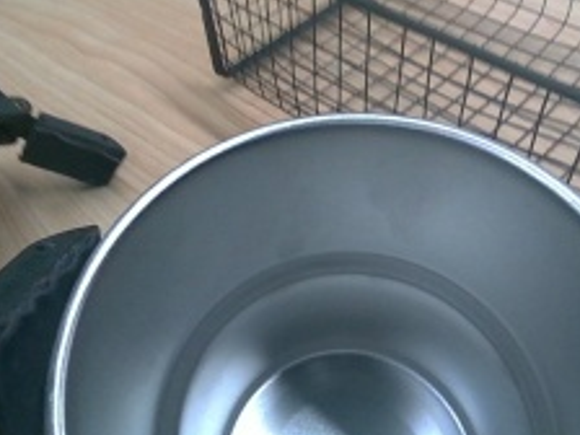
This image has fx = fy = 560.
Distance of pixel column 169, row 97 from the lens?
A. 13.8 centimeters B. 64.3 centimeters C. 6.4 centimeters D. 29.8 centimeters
D
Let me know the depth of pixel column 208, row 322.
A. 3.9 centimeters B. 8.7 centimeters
B
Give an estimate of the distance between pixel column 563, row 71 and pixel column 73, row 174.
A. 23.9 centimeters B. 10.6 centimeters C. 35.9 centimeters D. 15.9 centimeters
A
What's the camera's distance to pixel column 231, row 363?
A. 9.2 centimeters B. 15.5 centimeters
A
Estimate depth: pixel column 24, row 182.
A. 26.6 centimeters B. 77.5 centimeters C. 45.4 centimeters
A
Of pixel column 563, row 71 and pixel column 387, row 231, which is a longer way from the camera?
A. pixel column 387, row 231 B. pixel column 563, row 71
B
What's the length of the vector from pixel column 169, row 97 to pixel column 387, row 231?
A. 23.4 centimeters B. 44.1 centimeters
A
